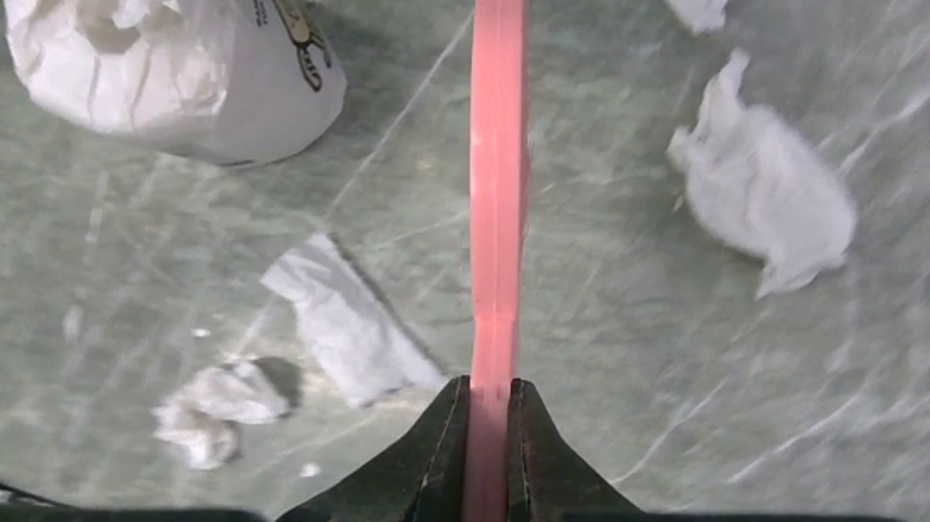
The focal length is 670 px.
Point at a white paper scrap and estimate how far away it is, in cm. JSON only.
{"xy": [357, 342], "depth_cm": 37.8}
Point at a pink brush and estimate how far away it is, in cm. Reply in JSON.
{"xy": [499, 156], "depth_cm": 12.6}
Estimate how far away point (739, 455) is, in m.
0.36
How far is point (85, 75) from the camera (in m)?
0.28
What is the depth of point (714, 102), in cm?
34.5
